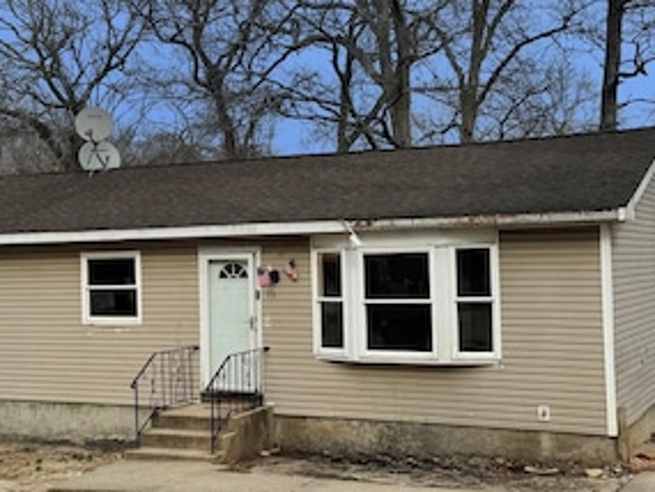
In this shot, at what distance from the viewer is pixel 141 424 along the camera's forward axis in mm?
13079

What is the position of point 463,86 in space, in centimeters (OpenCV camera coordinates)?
(350, -414, 2640)

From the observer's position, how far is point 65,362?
540 inches

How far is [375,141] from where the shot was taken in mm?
27731

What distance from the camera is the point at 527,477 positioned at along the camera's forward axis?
10.6 m

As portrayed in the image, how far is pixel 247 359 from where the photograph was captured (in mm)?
12692

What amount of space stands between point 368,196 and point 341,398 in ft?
8.11

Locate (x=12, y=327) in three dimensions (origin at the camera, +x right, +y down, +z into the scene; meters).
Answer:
(-4.39, 1.13, 14.07)

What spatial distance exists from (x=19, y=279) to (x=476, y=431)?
21.9 feet

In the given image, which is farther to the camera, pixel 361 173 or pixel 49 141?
pixel 49 141

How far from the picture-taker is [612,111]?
25.0 metres

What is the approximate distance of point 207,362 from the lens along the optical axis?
12.9 metres

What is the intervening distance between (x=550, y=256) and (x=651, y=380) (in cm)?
271

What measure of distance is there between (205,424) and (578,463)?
4269 millimetres

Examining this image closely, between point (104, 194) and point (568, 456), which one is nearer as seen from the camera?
point (568, 456)

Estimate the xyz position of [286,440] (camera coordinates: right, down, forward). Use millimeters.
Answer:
(-508, 2356, 12391)

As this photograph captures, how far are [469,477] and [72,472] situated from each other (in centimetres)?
450

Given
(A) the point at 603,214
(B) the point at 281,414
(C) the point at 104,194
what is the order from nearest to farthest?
(A) the point at 603,214
(B) the point at 281,414
(C) the point at 104,194

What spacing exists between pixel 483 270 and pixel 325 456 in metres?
2.91

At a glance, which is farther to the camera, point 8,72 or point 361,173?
point 8,72

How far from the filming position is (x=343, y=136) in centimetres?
2770

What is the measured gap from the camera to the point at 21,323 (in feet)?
46.0

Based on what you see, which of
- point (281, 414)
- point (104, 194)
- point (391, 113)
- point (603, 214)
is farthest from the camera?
point (391, 113)
